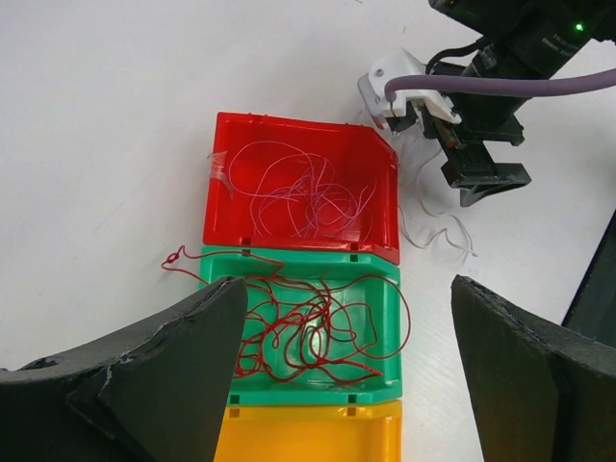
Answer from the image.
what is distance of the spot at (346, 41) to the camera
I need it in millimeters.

499

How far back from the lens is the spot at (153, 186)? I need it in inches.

16.9

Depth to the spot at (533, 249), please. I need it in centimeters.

45.6

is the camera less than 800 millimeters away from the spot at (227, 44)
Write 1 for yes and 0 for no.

1

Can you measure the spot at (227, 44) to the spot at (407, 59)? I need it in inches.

9.6

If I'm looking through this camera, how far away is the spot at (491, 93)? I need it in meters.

0.289

